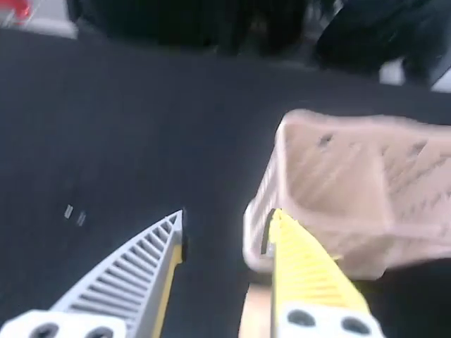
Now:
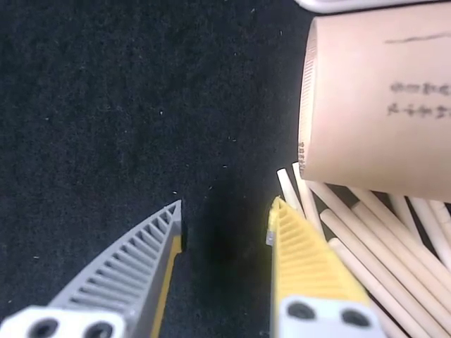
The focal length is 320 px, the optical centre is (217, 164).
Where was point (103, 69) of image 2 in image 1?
hidden
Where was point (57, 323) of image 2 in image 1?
on the gripper
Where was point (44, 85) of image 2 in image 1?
hidden
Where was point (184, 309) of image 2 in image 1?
out of view
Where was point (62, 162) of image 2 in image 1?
hidden
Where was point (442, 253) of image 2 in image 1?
out of view
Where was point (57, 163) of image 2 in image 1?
hidden
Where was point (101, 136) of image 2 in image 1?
hidden
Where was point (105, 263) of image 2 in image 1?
on the gripper
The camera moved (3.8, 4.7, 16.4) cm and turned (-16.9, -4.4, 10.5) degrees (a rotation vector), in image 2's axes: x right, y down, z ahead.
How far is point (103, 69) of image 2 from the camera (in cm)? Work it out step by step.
Same point in image 1: hidden, so can't triangulate
Estimated depth ≈ 16.5 cm
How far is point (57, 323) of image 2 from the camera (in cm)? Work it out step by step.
Same point in image 1: it moves with the camera, so can't triangulate
Estimated depth ≈ 6.8 cm
